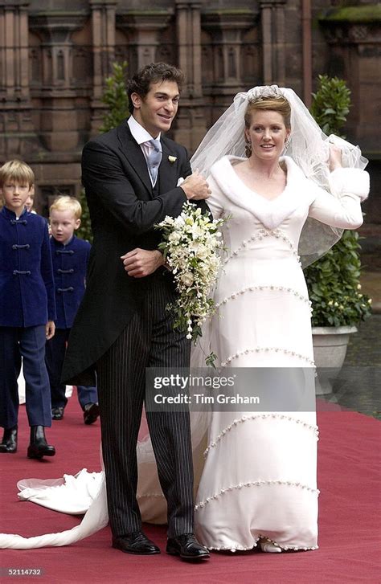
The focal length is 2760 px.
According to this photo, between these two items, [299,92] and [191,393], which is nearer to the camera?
[191,393]

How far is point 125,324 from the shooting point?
11555mm

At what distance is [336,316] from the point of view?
70.9ft

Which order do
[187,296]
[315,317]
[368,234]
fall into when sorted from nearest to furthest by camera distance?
[187,296], [315,317], [368,234]

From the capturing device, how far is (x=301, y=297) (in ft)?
39.7

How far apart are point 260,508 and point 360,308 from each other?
10.5 metres

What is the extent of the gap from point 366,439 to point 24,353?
2.35 m

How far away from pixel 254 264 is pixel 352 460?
4080mm

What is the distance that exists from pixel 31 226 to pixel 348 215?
4536 mm

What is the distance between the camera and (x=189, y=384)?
38.8 ft

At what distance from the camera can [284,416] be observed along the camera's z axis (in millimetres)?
11789

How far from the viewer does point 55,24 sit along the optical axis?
131 ft

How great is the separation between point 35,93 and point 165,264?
29004 mm

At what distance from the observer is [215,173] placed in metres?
12.3

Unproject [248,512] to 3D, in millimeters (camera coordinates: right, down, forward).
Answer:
(245, 928, 11586)

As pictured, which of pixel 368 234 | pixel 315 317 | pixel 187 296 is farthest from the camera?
pixel 368 234

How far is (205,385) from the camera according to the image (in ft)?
40.2

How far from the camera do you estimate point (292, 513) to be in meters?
11.6

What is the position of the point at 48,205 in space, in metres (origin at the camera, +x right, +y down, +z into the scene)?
(-2.03, -1.24, 39.44)

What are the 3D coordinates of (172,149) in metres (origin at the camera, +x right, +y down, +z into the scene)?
(-0.08, -0.63, 12.09)

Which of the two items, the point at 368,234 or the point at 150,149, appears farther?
the point at 368,234

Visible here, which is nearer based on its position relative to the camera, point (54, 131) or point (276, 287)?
point (276, 287)

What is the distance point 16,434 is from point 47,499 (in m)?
3.19
